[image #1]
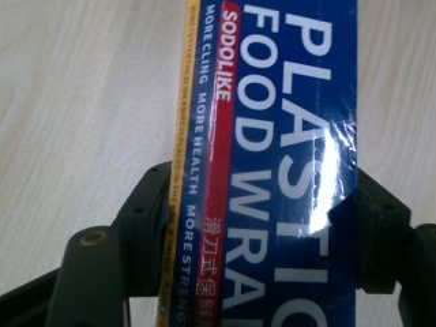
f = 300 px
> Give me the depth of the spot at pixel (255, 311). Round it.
7 cm.
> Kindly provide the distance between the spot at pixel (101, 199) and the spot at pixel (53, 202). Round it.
2 cm.
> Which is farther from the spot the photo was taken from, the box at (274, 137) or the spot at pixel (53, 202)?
The spot at pixel (53, 202).
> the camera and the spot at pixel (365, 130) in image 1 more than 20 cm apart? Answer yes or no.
No.
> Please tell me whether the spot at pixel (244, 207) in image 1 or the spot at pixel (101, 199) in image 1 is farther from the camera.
The spot at pixel (101, 199) in image 1.
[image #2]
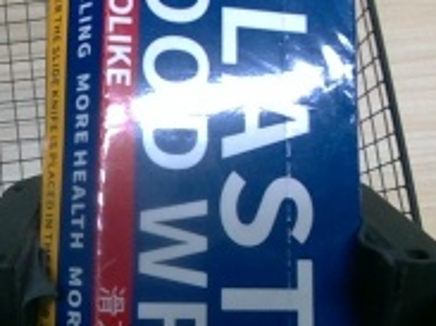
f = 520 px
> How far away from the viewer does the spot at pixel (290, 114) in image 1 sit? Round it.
8 cm.
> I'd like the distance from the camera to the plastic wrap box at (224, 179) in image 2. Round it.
8 cm.
